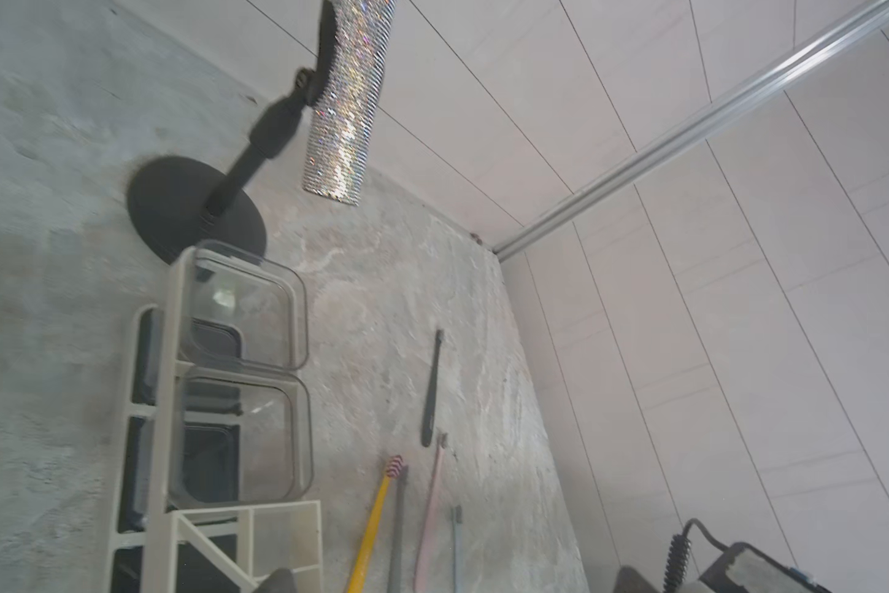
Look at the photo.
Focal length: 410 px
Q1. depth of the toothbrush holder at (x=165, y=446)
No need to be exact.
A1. ~21 cm.

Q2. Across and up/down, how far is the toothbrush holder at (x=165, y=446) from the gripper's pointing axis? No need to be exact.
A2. 15 cm to the left, 5 cm down.

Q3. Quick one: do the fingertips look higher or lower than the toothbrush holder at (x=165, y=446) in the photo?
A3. Lower.

